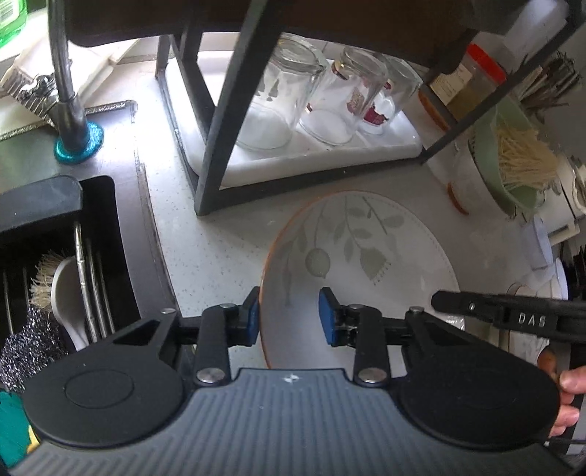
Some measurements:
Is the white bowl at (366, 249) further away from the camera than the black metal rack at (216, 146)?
yes
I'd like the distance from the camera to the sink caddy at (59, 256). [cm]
approx. 14.8 cm
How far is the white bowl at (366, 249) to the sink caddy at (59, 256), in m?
approx. 0.237 m
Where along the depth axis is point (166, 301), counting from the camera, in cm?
approx. 15.0 cm
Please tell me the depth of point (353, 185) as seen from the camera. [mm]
approx. 250 mm
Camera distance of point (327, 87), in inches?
approx. 8.6 in
